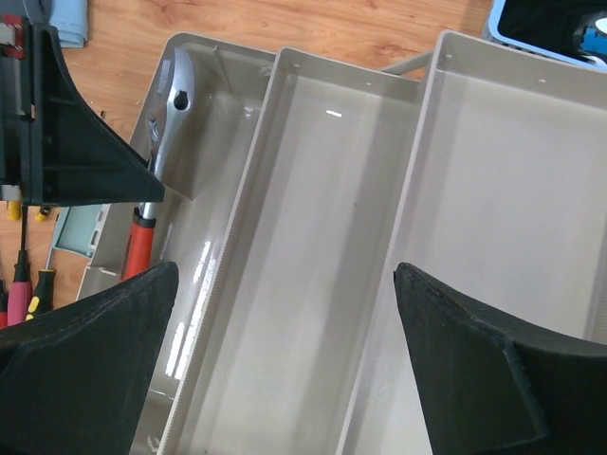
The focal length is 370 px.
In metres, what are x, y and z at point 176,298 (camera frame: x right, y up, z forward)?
(-0.155, -0.092, 0.461)

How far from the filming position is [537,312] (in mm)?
263

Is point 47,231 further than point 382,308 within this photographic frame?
Yes

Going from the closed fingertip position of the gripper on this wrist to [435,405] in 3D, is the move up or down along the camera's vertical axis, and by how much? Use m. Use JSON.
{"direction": "down", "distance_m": 0.033}

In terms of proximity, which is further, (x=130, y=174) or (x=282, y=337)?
(x=282, y=337)

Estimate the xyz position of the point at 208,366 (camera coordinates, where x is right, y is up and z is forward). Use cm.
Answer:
(-8.3, -12.6, 32.8)

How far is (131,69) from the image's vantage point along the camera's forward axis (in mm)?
504

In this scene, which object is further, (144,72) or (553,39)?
(144,72)

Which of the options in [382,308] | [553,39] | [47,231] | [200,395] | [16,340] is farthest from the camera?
[47,231]

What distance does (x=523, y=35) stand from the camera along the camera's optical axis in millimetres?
418

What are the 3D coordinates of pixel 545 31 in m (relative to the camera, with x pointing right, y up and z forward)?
(0.273, 0.216, 0.407)

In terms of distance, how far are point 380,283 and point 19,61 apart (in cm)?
23.7

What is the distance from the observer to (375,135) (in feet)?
1.147

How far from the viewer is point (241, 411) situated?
1.070ft

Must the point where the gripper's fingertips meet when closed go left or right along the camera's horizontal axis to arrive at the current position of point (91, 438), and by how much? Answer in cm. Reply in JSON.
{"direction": "left", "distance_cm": 4.6}

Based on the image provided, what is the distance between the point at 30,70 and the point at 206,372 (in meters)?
0.259

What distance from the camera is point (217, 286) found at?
0.308 meters

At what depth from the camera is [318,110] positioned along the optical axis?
355mm

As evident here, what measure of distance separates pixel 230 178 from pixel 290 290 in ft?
0.660

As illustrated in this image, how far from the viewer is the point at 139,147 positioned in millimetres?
387

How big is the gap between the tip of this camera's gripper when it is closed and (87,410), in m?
0.080

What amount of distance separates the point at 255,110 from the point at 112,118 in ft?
0.643

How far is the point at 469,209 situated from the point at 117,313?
24.8cm

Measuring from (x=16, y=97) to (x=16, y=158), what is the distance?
1.30 inches

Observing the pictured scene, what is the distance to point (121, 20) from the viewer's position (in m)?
0.512

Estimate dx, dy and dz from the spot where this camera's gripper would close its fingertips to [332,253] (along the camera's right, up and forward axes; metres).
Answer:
(0.035, -0.007, 0.189)

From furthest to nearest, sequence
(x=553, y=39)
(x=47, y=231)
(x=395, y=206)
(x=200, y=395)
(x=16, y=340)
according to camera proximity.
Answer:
1. (x=47, y=231)
2. (x=553, y=39)
3. (x=200, y=395)
4. (x=395, y=206)
5. (x=16, y=340)
